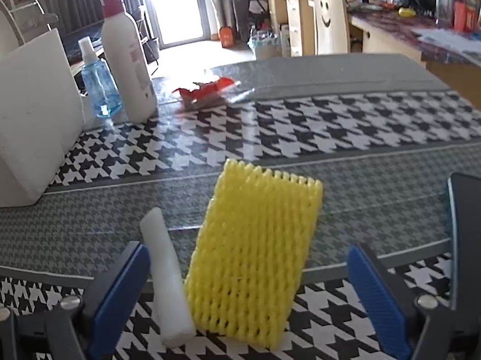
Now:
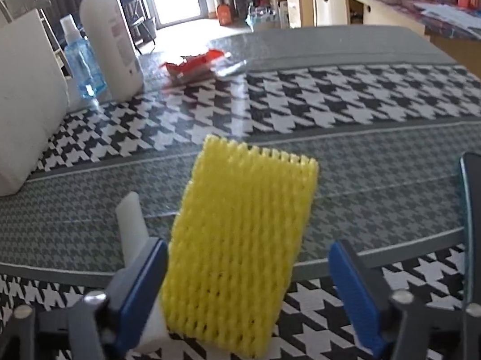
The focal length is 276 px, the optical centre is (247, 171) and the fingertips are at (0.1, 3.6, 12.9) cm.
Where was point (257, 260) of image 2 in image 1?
[272, 266]
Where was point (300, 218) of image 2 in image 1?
[308, 230]
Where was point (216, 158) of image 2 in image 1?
[235, 179]
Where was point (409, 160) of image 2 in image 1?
[401, 181]
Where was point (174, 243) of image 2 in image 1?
[198, 251]
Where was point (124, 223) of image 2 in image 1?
[149, 236]
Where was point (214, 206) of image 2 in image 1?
[233, 220]
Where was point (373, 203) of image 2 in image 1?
[370, 219]
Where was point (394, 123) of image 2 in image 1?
[389, 148]
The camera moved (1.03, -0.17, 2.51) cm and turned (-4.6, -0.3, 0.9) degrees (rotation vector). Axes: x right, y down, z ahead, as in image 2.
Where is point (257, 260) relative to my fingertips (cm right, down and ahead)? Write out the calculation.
In image 1: (272, 266)
Lens distortion: small
Without the rotation = (272, 266) rotated by (4.6, 0.3, -0.9) degrees = (274, 241)
Disparity in y = 241 - 260 = -19 px
Pixels from centre = 241 - 171 = 70 px
Depth = (focal length · move down - pixels from centre · move ahead) / disparity = (276 · (-0.17) - 70 · 2.51) / (-19) = (-46.92 - 175.7) / (-19) = -222.62 / (-19) = 11.7 cm
Right of the camera ≈ 0.4 cm
Down from the camera ≈ 4.0 cm
From the fingertips = (right, down, depth) - fingertips = (0.4, 4.0, 11.7) - (0.1, 3.6, 12.9) = (0.3, 0.4, -1.2) cm
Between the fingers? yes
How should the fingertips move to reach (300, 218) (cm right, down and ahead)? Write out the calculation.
In image 1: (308, 230)
Lens distortion: too large to triangulate
Depth by eye ≈ 13.5 cm
Right of the camera = (x - centre x) · depth / focal length = (300 - 247) · 13.5 / 276 = 2.6 cm
Down from the camera = (y - centre y) · depth / focal length = (218 - 171) · 13.5 / 276 = 2.3 cm
From the fingertips = (right, down, depth) - fingertips = (2.6, 2.3, 13.5) - (0.1, 3.6, 12.9) = (2.5, -1.3, 0.6) cm
Between the fingers? maybe
